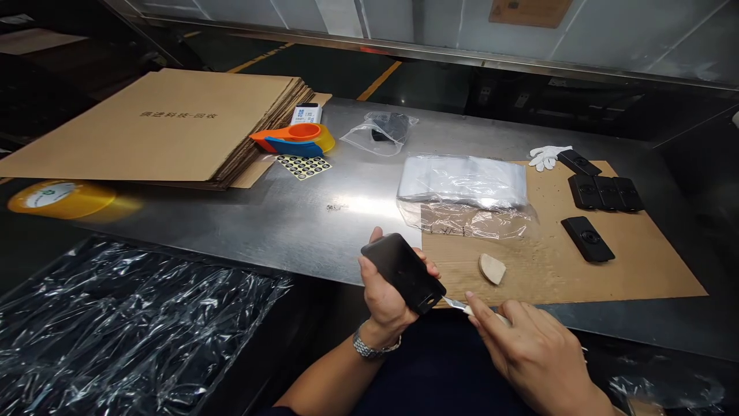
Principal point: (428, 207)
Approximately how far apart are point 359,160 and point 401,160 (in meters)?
0.11

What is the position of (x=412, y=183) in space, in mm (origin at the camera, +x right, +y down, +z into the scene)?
(-38, -76, 431)

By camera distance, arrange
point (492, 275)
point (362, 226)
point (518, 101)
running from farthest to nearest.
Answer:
point (518, 101)
point (362, 226)
point (492, 275)

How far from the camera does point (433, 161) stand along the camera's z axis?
463 millimetres

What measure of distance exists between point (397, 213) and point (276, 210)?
272mm

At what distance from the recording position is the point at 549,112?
4.471 ft

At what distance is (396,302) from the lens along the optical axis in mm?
191

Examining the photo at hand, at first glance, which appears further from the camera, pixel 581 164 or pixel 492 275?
pixel 581 164

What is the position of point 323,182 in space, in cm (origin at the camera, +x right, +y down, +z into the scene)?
(-26.2, -8.2, 45.3)

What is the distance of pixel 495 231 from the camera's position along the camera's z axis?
0.39 metres

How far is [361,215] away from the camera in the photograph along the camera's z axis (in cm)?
40.7

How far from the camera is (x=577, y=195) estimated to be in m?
0.45

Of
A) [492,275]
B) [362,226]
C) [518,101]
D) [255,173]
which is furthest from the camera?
[518,101]

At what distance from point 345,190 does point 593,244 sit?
566mm

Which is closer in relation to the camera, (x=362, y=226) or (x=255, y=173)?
(x=362, y=226)

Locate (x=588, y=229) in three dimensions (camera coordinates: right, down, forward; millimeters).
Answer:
(340, 61, 391)

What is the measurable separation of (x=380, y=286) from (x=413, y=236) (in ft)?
0.67

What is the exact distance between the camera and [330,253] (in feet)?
1.20

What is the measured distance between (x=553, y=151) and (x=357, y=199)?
22.17 inches

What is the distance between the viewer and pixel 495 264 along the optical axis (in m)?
0.35

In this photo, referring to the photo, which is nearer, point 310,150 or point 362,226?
point 362,226

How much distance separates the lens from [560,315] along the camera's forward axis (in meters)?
0.33

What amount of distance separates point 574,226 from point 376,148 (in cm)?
53.2
